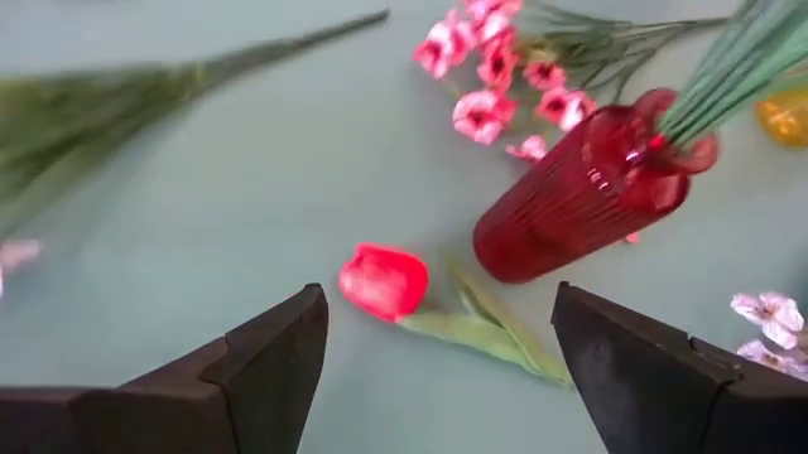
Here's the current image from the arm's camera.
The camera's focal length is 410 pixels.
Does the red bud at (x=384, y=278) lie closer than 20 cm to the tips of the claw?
yep
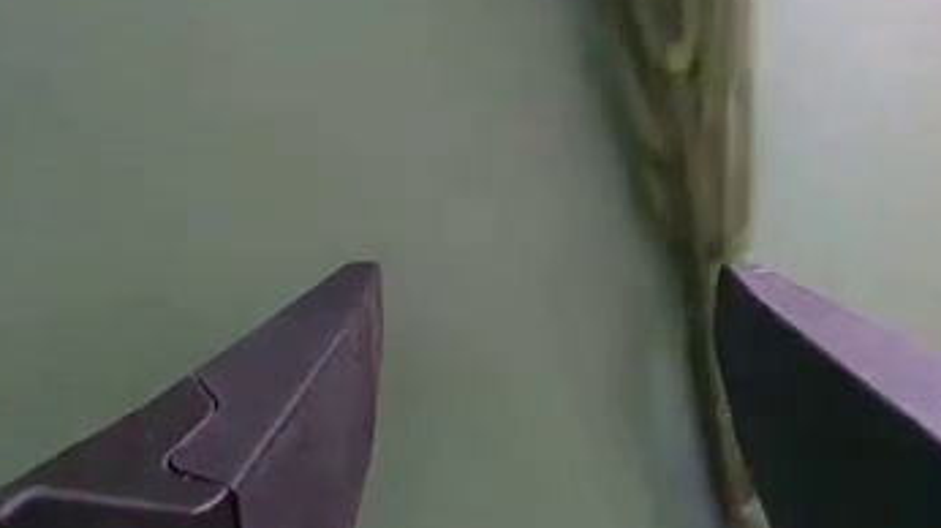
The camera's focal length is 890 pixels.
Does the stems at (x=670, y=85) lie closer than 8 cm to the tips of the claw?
yep
